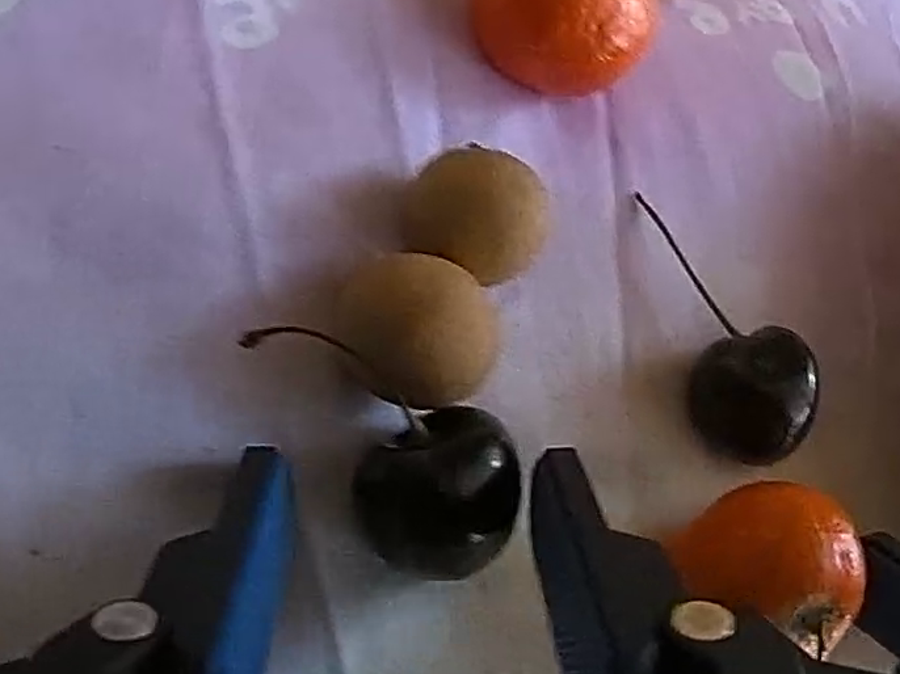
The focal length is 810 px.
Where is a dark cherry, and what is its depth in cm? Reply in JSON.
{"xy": [440, 491], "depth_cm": 11.6}
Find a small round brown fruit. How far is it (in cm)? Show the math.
Location: (475, 207)
Opposite edges: (412, 181), (545, 241)
Span in the image = sqrt((545 - 412)^2 + (241 - 181)^2) = 146 px
Physical span: about 2.6 cm
Depth = focal length * physical span / span in the image = 810 * 2.6 / 146 = 14.4 cm
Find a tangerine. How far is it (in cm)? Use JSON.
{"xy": [563, 0], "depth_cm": 15.3}
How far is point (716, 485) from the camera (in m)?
0.148
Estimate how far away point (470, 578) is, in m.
0.127
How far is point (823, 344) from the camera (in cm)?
16.9
